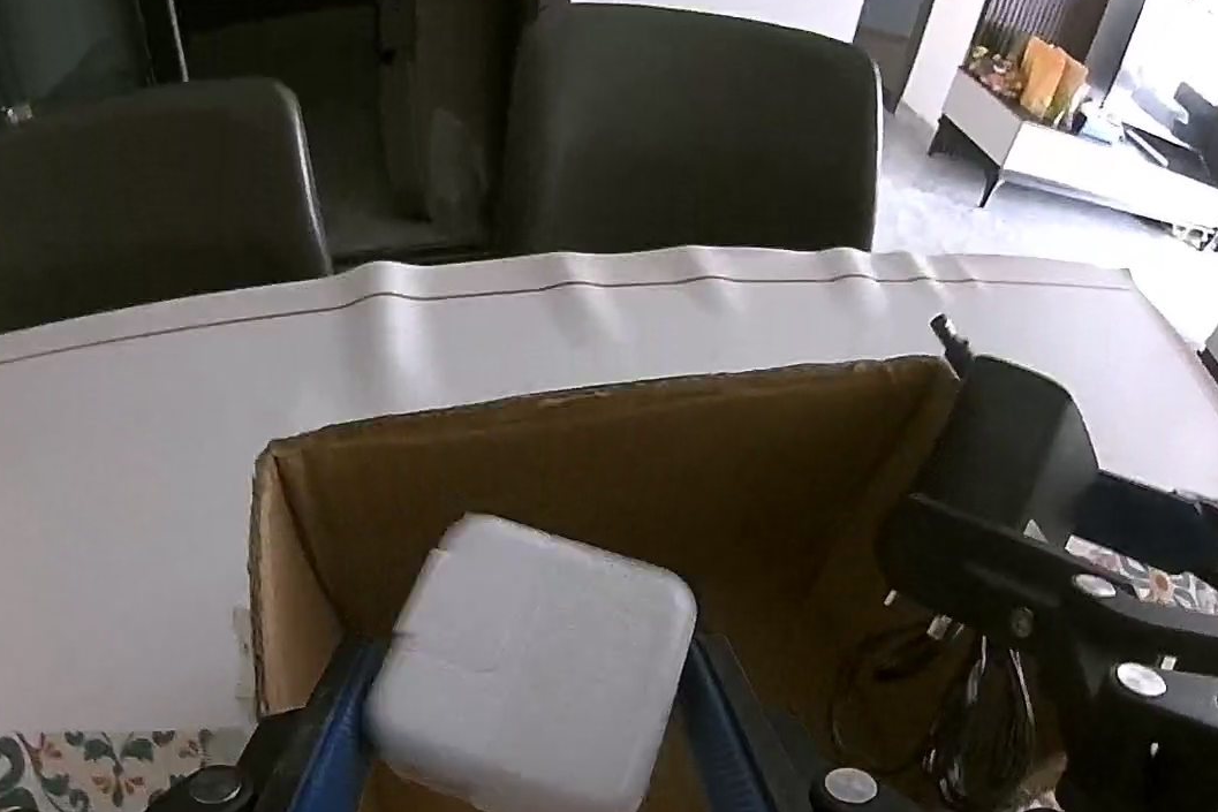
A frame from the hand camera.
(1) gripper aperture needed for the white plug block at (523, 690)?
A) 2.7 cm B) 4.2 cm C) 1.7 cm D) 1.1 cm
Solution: B
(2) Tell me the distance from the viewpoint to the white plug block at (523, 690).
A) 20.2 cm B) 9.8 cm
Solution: B
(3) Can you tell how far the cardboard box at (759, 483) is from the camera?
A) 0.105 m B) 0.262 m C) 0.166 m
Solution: B
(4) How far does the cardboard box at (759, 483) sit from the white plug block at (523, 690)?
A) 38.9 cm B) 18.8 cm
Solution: B
